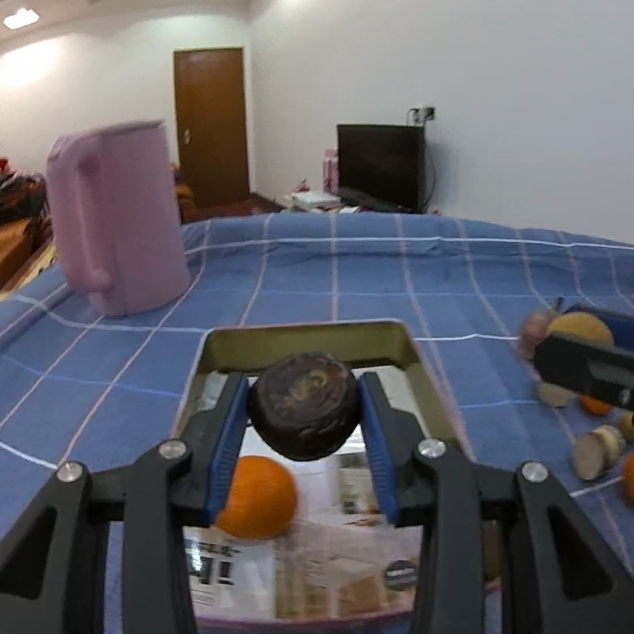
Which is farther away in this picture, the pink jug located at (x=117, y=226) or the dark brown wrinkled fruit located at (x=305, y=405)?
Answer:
the pink jug
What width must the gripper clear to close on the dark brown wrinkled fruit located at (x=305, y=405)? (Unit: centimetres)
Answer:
~3.6 cm
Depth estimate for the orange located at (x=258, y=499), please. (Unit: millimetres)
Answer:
~142 mm
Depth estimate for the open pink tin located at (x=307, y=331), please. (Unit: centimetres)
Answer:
~25.9 cm
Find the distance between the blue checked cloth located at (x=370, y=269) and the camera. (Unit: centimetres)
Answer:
~43.0 cm
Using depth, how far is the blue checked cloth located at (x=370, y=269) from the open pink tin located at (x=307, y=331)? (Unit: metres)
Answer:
~0.198 m
